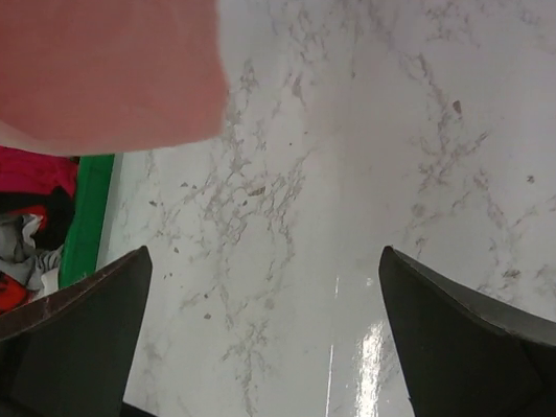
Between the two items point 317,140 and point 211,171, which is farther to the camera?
point 211,171

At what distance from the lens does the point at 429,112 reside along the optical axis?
40.8 centimetres

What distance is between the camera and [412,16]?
1.422 feet

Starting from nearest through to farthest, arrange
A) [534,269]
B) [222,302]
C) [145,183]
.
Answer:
[534,269] < [222,302] < [145,183]

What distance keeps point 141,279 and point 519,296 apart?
324 millimetres

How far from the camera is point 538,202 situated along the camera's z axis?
346mm

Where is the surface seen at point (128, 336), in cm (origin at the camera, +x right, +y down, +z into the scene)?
(-4.7, 4.0, 12.7)

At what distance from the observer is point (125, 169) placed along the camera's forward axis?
64.4cm

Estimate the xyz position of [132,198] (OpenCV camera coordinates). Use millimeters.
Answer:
(-225, -16, 624)

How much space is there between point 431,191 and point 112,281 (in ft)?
1.122

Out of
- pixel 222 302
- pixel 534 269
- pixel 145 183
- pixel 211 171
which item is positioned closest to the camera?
pixel 534 269

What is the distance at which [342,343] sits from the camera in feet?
1.362

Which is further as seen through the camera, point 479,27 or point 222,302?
point 222,302

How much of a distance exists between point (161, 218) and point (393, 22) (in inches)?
15.40

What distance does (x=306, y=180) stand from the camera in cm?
46.8

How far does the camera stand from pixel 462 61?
1.307 feet

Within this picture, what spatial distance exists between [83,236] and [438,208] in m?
0.504

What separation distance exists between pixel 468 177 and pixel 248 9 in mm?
378

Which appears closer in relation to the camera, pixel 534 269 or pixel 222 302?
pixel 534 269

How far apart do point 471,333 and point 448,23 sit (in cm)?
41.3

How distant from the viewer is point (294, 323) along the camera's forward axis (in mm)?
447

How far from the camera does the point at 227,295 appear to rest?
1.640 feet

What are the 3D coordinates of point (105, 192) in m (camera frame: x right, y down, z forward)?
(-0.279, -0.025, 0.650)
